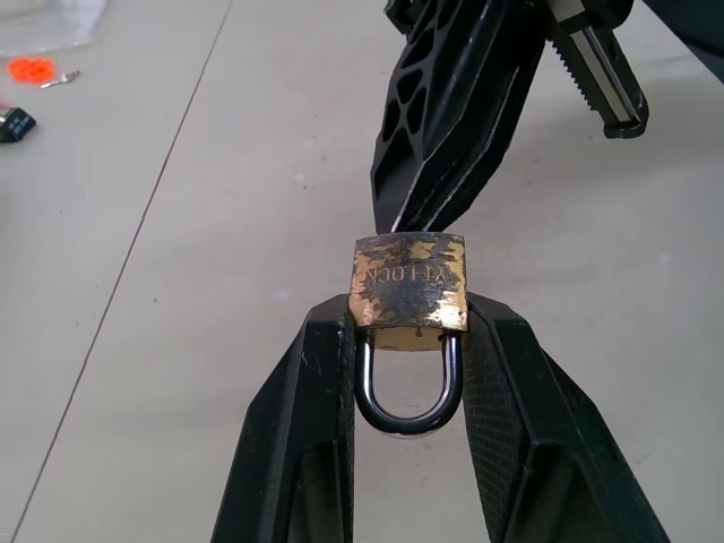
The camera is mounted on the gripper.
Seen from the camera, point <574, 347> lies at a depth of 19.4 centimetres.
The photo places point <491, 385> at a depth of 7.3 centimetres.
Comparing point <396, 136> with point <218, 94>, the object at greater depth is point <218, 94>.
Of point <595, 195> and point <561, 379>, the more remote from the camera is point <595, 195>.
